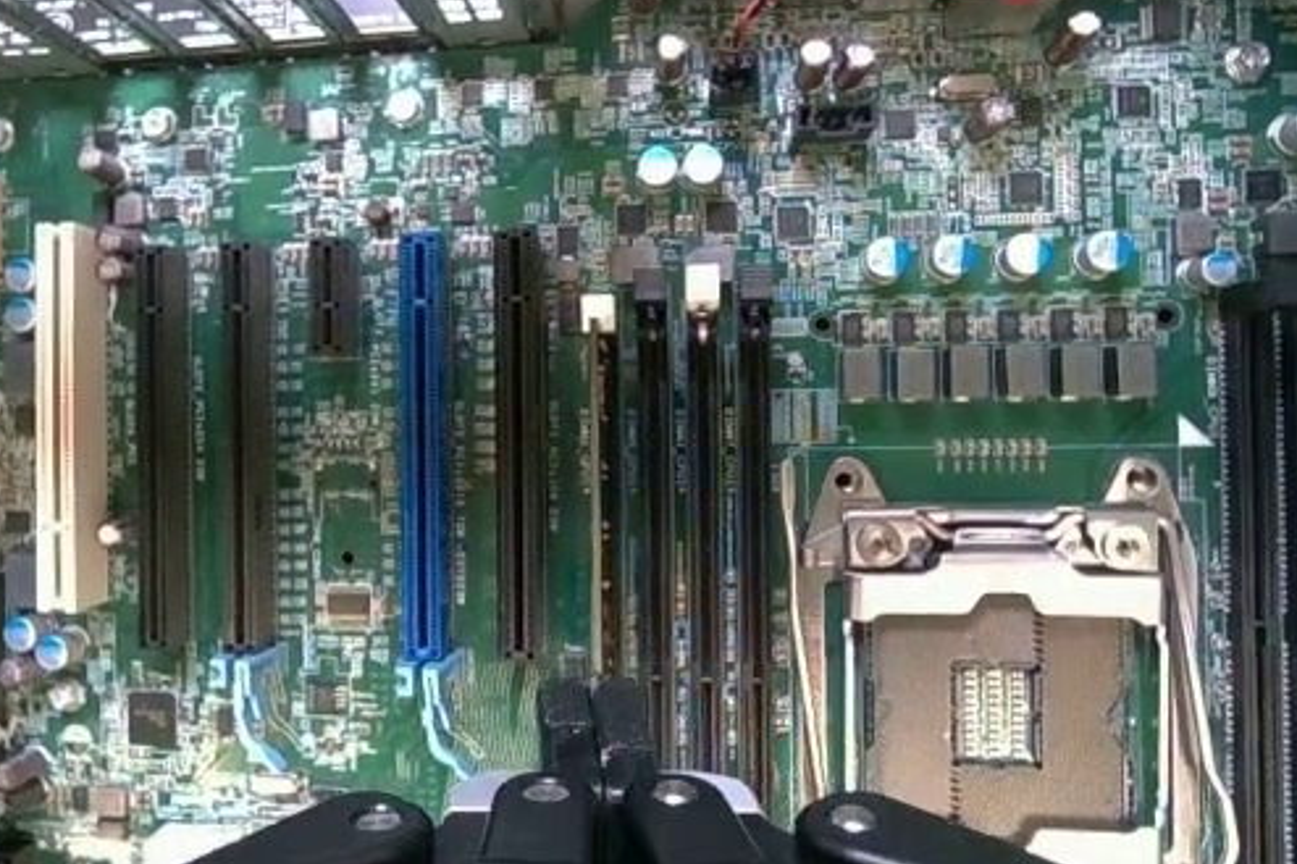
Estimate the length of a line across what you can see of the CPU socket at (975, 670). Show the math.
Actual size ≈ 6.9 cm
Edge pixels: (803, 669), (1174, 672)
Apparent size = √((1174 - 803)² + (672 - 669)²) = 371 px
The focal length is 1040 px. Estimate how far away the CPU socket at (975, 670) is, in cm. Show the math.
Depth = focal length · actual size / apparent size = 1040 · 6.9 / 371 = 19.3 cm
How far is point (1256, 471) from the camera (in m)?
0.198
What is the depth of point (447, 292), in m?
0.226
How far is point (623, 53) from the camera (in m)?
0.222
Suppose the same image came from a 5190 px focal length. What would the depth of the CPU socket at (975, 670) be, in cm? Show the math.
Depth = focal length · actual size / apparent size = 5190 · 6.9 / 371 = 96.5 cm
